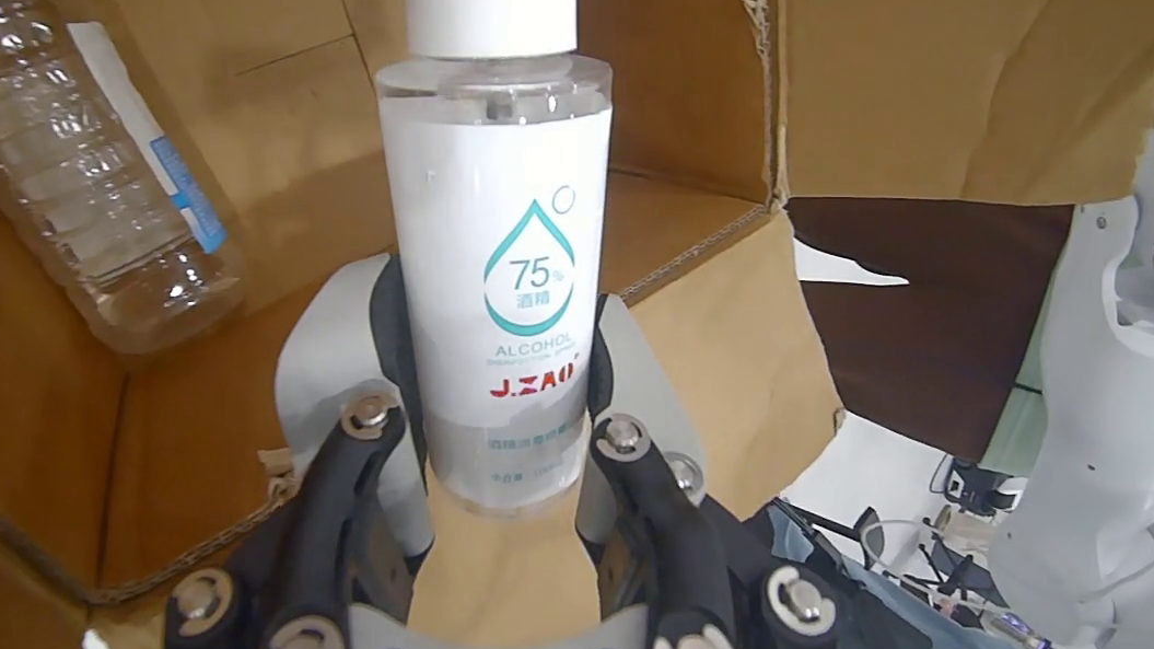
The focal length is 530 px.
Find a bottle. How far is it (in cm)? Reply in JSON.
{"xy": [493, 122], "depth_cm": 8.1}
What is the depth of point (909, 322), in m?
0.65
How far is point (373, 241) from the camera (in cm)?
30.6
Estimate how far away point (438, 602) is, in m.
0.19
